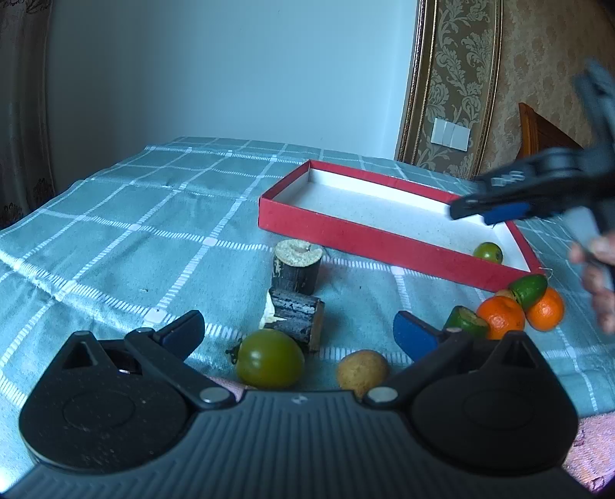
how far away is the tan fruit at (361, 372) from the red box at (345, 230) 15.2 cm
Between the red box at (345, 230) and the tan fruit at (361, 372), what's closest to the camera? the tan fruit
Which is closest to the camera between the green tomato at (269, 359) and the spot at (371, 328)? the green tomato at (269, 359)
How far from the camera would you say the spot at (361, 81) is? 81.1 cm
